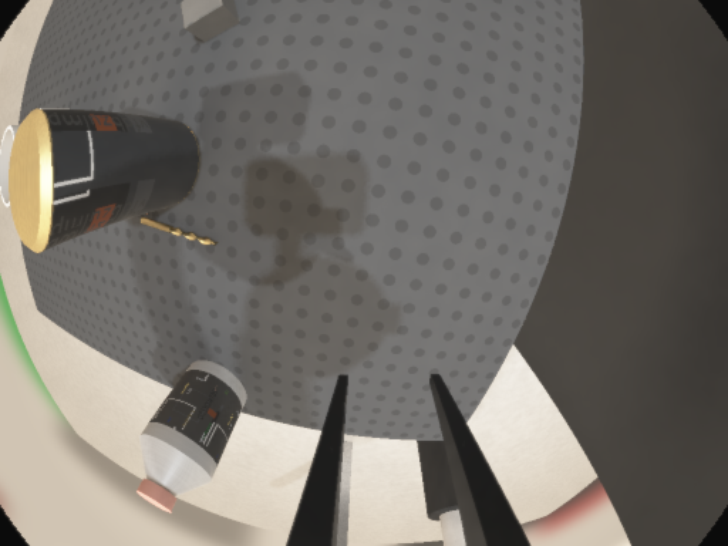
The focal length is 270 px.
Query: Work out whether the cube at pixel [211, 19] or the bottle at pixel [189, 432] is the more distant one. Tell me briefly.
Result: the bottle
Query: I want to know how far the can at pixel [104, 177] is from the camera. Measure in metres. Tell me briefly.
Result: Maybe 0.074 m.
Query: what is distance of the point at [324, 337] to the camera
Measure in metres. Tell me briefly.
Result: Close to 0.203 m.
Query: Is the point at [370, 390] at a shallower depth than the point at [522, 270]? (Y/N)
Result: N.
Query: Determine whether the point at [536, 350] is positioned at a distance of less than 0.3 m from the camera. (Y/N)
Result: N.
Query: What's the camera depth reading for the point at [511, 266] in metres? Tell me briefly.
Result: I'd estimate 0.180 m.
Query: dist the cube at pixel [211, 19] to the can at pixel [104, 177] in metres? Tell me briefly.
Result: About 0.126 m apart.
